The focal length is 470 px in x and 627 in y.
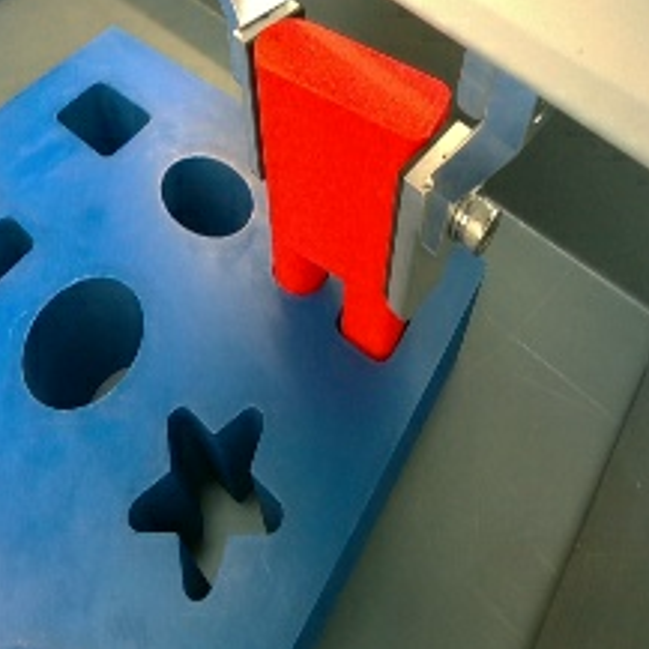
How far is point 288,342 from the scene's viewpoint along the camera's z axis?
0.564ft

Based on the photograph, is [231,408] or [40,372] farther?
[40,372]

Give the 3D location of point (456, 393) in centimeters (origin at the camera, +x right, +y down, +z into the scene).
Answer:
(6.1, 2.4, 21.7)

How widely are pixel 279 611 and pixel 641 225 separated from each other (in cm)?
21.1

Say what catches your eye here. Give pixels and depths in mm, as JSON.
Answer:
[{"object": "board", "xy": [79, 237], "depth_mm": 194}]

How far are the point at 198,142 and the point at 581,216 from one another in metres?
0.194

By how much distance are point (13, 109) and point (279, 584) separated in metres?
0.221

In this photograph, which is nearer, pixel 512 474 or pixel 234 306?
pixel 234 306

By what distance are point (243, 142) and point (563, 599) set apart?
0.634 ft

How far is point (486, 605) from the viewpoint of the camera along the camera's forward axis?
0.592 feet

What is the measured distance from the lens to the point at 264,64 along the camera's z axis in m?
0.119

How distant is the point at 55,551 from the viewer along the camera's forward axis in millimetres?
141

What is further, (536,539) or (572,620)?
(536,539)

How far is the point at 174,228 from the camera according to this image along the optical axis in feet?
0.641

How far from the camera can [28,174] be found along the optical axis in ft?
0.688

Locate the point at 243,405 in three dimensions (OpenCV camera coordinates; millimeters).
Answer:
(-28, 21, 161)

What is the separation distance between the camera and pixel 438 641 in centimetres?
17.6

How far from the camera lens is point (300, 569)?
5.46 inches
